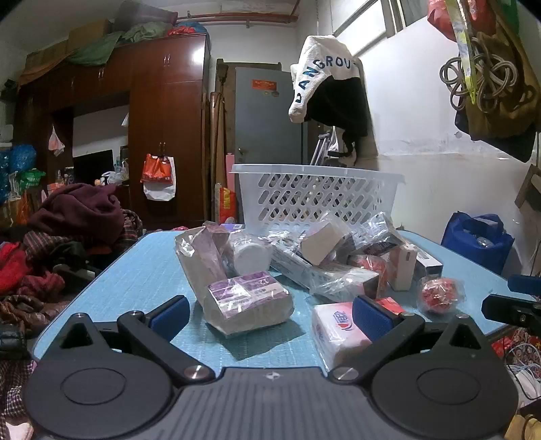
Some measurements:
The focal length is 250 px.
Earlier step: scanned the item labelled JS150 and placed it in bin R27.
**Question:** Give the depth of the blue table near (x=145, y=267) relative to the camera. Measure in inches.
**Answer:** The camera is 12.2 inches from the blue table near (x=145, y=267).

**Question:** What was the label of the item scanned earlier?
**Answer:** JS150

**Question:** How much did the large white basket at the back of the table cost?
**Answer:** I can't tell from the photo what the basket cost.

**Question:** I need the actual distance from the spot near (x=248, y=299) to the blue table near (x=145, y=267), not the on-screen one. Measure in inches.
**Answer:** Estimated: 7.8 inches.

**Question:** what depth is the wardrobe near (x=162, y=118) at
Measure in inches.
**Answer:** Approximately 83.8 inches.

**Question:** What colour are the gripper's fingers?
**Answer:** Black

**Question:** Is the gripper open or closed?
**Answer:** The gripper is open.

**Question:** Which is the far one, the spot at pixel (x=365, y=173) or the spot at pixel (x=417, y=68)?
**Answer:** The spot at pixel (x=417, y=68) is more distant.

